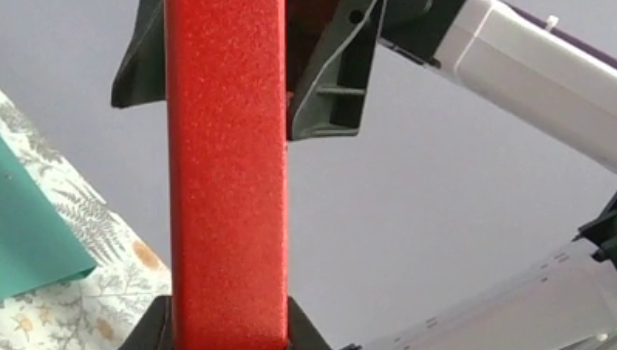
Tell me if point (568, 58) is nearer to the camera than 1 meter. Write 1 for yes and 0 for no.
1
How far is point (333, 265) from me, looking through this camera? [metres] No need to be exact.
It's about 0.84 meters away.
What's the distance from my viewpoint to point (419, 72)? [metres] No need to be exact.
Close to 0.79 meters.
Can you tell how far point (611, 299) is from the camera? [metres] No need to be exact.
Depth: 0.47 meters.
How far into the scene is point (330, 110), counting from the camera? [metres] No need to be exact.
About 0.37 meters from the camera.
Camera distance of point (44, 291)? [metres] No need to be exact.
Roughly 0.51 meters from the viewpoint.
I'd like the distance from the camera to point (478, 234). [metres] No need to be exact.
It's about 0.83 meters away.
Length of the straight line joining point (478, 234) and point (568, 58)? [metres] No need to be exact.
My estimate is 0.40 meters.
